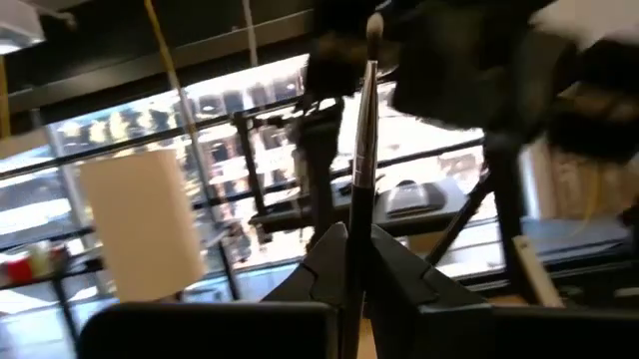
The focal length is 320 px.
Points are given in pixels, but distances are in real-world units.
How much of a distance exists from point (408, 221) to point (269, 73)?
271.4 centimetres

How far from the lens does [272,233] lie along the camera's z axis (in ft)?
3.924

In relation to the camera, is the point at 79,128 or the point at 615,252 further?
the point at 79,128

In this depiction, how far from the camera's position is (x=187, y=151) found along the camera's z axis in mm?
3472

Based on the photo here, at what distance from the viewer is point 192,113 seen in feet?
11.083

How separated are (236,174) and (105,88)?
5.332 feet

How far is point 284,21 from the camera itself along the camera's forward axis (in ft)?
10.365

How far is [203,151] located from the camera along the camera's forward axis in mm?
3459

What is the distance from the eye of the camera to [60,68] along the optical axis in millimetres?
3323

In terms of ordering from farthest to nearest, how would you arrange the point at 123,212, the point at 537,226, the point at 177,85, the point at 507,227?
the point at 177,85, the point at 537,226, the point at 507,227, the point at 123,212

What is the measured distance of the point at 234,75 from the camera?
10.764 feet

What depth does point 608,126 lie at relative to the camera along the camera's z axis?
0.154 m

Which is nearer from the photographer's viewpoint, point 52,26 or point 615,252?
point 615,252

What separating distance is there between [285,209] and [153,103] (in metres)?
2.915

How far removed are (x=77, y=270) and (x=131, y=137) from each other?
6.194ft

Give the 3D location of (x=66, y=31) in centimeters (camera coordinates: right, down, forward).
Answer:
(-260.9, -154.3, 325.6)

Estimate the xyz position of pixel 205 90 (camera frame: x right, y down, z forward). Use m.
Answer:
(-1.211, -0.956, 3.323)

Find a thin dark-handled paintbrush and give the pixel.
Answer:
(360, 150)
